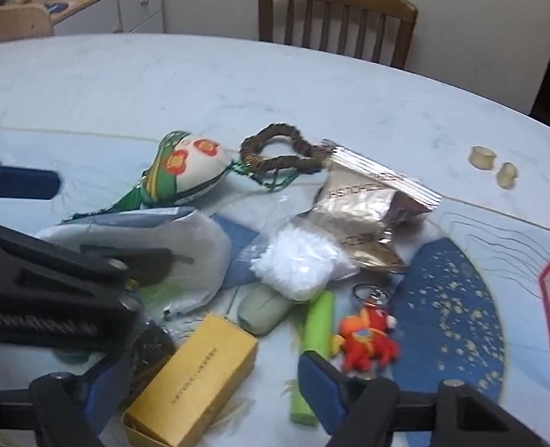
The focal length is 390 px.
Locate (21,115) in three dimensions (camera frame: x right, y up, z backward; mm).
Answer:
(-299, 140, -402)

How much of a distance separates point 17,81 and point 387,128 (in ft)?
1.675

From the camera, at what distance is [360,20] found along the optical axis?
1.067 metres

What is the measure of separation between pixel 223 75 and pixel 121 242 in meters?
0.345

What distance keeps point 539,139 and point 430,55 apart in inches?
30.64

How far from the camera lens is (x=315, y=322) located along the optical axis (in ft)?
0.744

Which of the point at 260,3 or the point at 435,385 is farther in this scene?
the point at 260,3

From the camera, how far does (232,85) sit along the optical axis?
46.4 centimetres

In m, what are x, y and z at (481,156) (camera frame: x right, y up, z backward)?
(0.228, 0.077, -0.393)

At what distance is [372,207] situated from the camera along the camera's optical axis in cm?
25.6

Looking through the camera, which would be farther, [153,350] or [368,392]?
[153,350]

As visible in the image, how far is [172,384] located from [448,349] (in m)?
0.178

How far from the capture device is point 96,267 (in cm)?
13.2

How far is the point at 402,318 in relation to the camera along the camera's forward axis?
0.828 feet

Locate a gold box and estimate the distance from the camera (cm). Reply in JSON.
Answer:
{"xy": [193, 384], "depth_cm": 17.4}

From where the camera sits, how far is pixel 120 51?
540 mm

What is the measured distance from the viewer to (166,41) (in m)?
0.571
